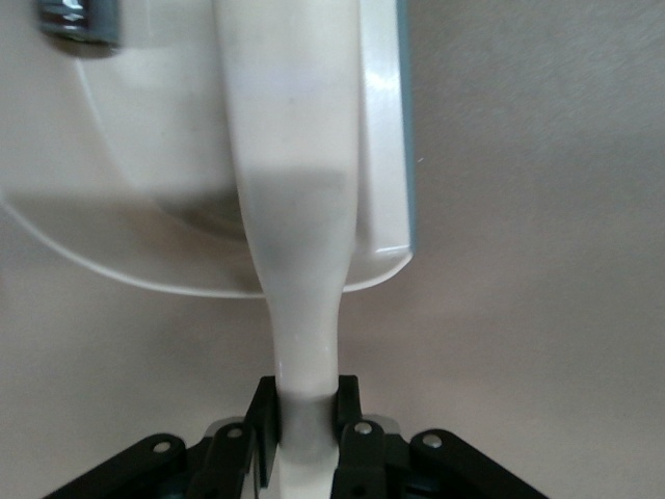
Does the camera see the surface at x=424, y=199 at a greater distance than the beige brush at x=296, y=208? Yes.
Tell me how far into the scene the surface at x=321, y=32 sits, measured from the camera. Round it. 12 centimeters.
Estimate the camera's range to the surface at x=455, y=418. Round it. 22 centimeters.
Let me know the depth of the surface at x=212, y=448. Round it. 11 centimeters.
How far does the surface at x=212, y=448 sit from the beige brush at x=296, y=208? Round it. 7 centimeters.
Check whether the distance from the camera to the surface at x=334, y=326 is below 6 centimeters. No.
